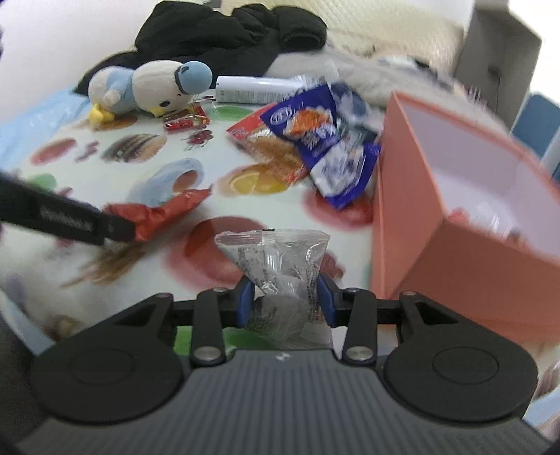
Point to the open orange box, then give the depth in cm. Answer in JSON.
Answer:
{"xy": [455, 252], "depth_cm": 12.6}

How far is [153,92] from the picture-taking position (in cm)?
38.1

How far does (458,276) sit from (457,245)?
0.028 metres

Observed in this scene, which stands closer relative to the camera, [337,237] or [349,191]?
[337,237]

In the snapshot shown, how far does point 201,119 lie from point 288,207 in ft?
0.823

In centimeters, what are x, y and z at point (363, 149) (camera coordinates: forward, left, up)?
(32.7, -10.5, 9.0)

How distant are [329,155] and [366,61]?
0.667 m

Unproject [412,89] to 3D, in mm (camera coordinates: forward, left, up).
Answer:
(653, -391, 389)

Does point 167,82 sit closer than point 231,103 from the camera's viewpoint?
Yes

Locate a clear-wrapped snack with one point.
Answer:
(276, 259)

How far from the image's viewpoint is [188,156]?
34.5 cm

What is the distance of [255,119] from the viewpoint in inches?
15.41

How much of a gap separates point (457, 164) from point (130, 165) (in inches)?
21.25

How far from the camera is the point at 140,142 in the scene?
36.3 cm

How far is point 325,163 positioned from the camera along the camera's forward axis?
1.070 ft

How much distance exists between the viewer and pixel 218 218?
26.5cm

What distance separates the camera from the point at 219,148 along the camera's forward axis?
371mm

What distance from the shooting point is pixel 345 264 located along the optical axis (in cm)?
24.4

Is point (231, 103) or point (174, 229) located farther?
point (231, 103)
